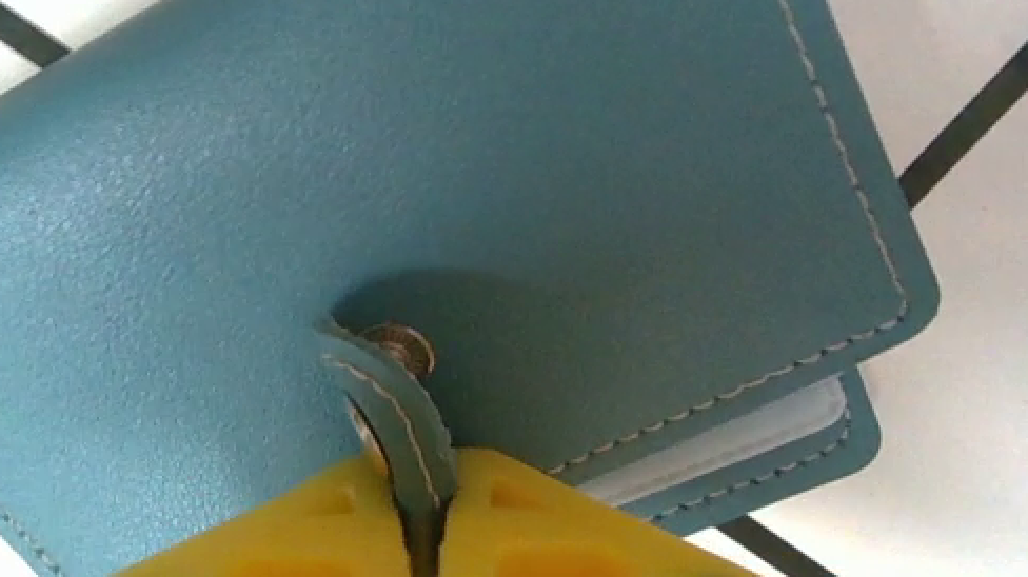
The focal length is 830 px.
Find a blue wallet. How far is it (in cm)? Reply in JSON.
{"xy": [525, 106], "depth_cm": 7.7}
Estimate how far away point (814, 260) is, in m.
0.082
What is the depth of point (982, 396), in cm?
9.9
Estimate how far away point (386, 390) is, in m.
0.081
